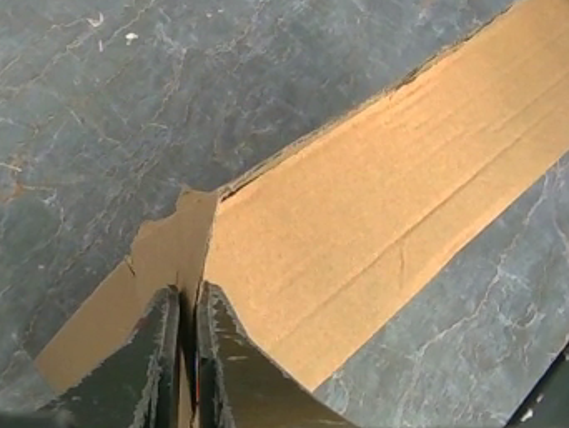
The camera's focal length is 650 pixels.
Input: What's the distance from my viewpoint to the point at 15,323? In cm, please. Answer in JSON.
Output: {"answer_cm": 32.0}
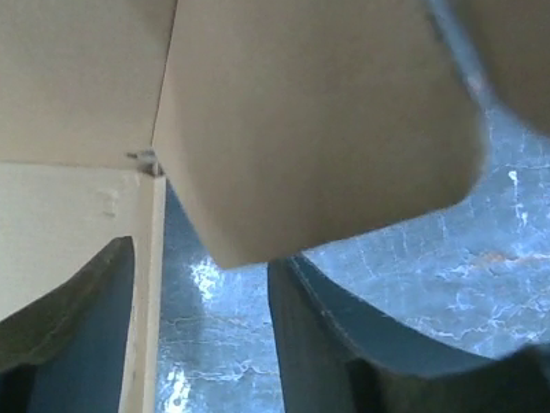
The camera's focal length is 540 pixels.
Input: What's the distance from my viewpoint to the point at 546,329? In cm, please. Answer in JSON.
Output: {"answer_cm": 33.5}
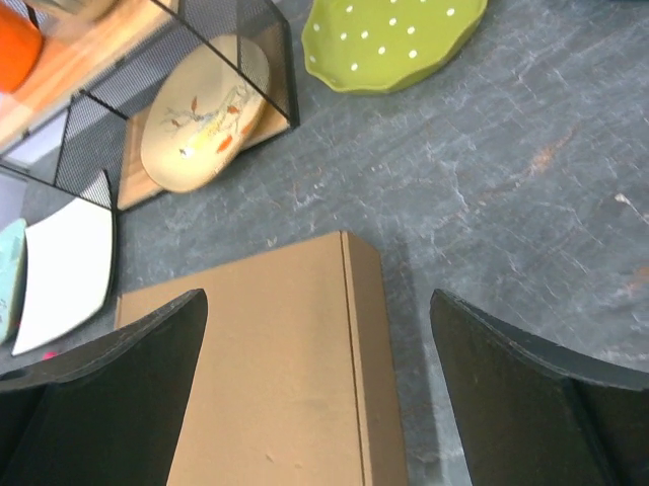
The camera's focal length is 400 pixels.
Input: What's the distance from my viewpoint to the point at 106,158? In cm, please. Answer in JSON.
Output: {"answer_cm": 62.1}
